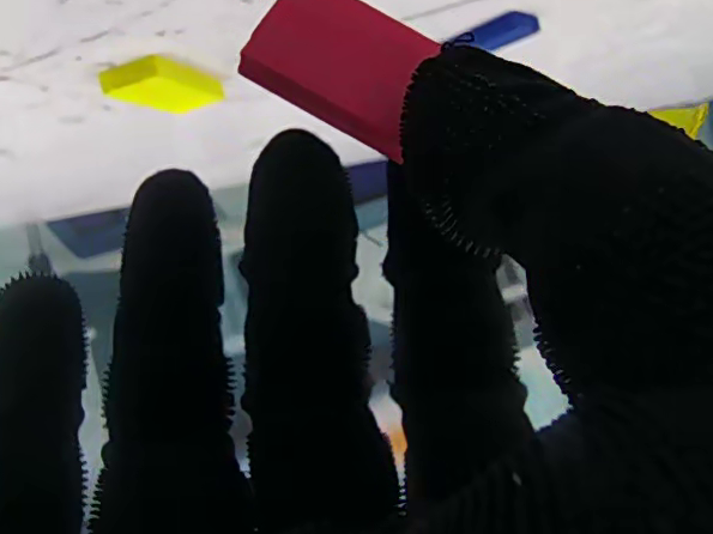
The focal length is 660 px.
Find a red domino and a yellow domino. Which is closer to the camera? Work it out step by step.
Red domino: at (334, 56), depth ≈ 10.9 cm
Yellow domino: at (158, 84), depth ≈ 18.5 cm
Compare the depths: 10.9 < 18.5
Closer: red domino
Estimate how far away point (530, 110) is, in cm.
8.4
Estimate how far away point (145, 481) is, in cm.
10.9
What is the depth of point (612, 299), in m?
0.064
